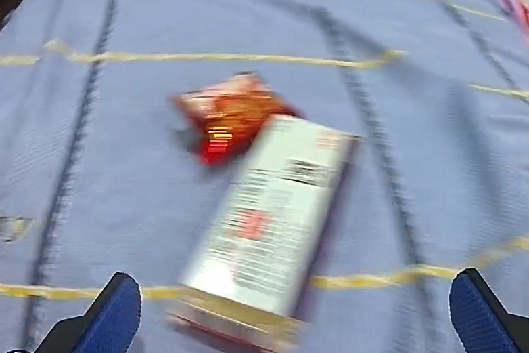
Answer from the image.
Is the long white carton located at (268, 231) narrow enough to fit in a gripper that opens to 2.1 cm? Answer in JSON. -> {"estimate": false}
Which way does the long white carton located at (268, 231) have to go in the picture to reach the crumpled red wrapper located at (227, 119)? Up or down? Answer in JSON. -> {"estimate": "up"}
